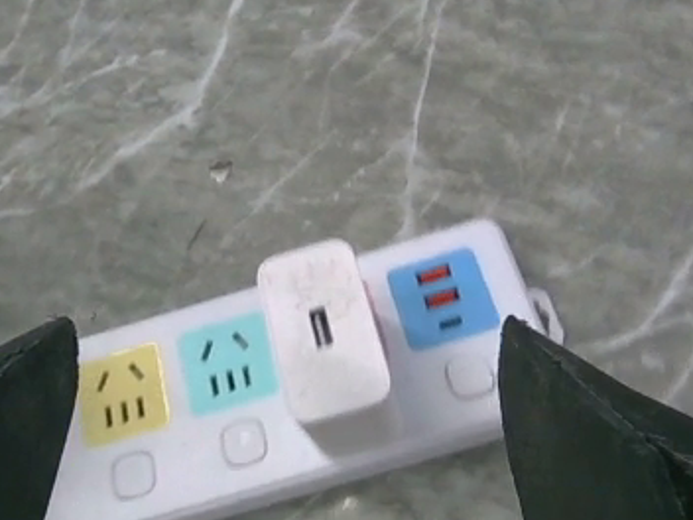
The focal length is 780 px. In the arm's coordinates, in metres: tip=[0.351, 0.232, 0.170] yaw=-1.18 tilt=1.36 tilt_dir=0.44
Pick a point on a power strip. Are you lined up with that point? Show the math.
Power strip: pixel (184, 438)
Going straight down, the gripper lands at: (382, 491)
Offset right in the picture ≈ -0.067 m
Offset up in the picture ≈ 0.015 m
Picture right, in the arm's axes = (cos(yaw), sin(yaw)) = (cos(-1.18), sin(-1.18)) = (0.381, -0.925)
Picture up, in the arm's axes = (-sin(yaw), cos(yaw)) = (0.925, 0.381)
Move = offset right × picture right + offset up × picture up = -0.067 × (0.381, -0.925) + 0.015 × (0.925, 0.381) = (-0.012, 0.068) m
Target = tip + move = (0.351, 0.232) + (-0.012, 0.068) = (0.339, 0.300) m
Distance to move = √((-0.012)² + 0.068²) = 0.069 m
Lined up (within 0.02 m)? 0.069 ≥ 0.02, so no
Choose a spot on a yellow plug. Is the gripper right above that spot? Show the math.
Yellow plug: pixel (123, 398)
Going straight down, the gripper lands at: (382, 491)
Offset right in the picture ≈ -0.093 m
Offset up in the picture ≈ 0.030 m
Picture right, in the arm's axes = (cos(yaw), sin(yaw)) = (cos(-1.18), sin(-1.18)) = (0.381, -0.925)
Picture up, in the arm's axes = (-sin(yaw), cos(yaw)) = (0.925, 0.381)
Move = offset right × picture right + offset up × picture up = -0.093 × (0.381, -0.925) + 0.030 × (0.925, 0.381) = (-0.008, 0.097) m
Target = tip + move = (0.351, 0.232) + (-0.008, 0.097) = (0.343, 0.329) m
Distance to move = √((-0.008)² + 0.097²) = 0.097 m
Lined up (within 0.02 m)? 0.097 ≥ 0.02, so no
